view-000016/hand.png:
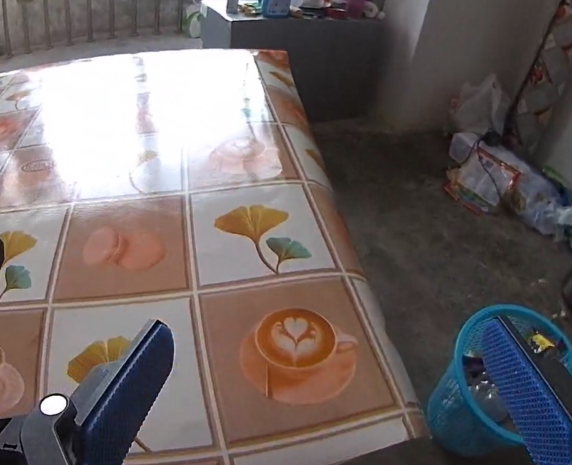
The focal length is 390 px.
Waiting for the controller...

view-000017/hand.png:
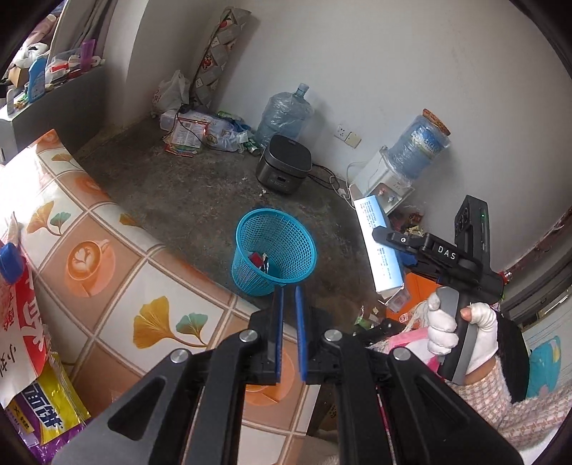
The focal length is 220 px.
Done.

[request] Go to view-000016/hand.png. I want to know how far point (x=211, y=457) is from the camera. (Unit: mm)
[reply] ~160 mm
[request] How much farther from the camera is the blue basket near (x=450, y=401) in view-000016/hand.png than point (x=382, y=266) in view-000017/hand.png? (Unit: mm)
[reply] 308 mm
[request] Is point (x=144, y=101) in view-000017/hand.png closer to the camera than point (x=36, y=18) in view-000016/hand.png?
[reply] yes
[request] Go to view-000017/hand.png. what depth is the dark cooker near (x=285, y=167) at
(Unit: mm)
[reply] ~952 mm
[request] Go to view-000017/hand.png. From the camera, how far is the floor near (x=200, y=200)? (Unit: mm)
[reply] ~864 mm
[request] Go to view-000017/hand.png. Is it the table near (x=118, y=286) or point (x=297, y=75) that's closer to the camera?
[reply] the table near (x=118, y=286)
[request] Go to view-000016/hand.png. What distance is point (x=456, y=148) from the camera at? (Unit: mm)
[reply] ~1268 mm
